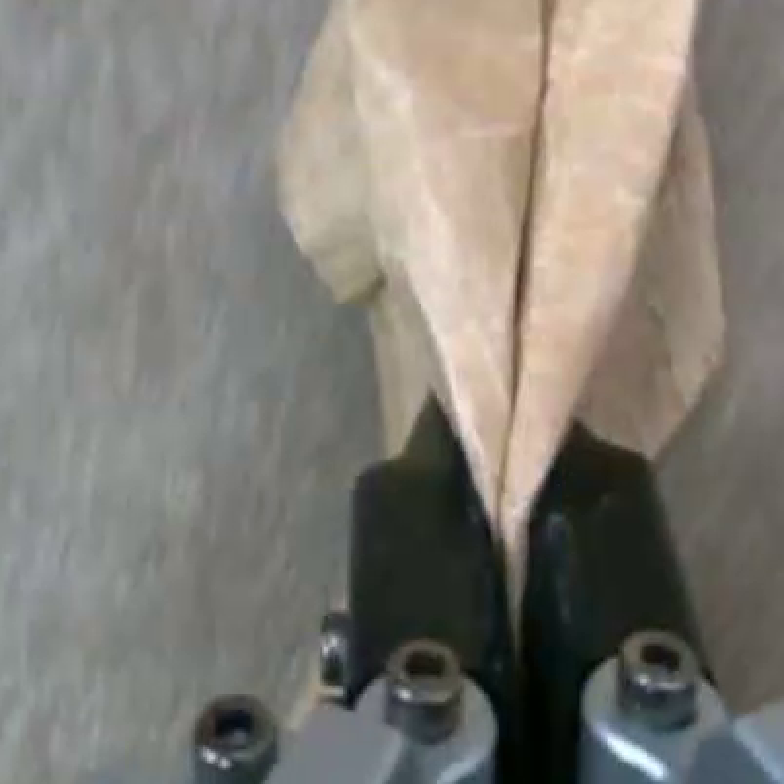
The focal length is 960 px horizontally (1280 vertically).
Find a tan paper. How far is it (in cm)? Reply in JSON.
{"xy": [498, 145], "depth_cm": 11.8}
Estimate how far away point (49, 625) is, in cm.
14.6
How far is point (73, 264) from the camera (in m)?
0.159
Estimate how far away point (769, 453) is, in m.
0.137
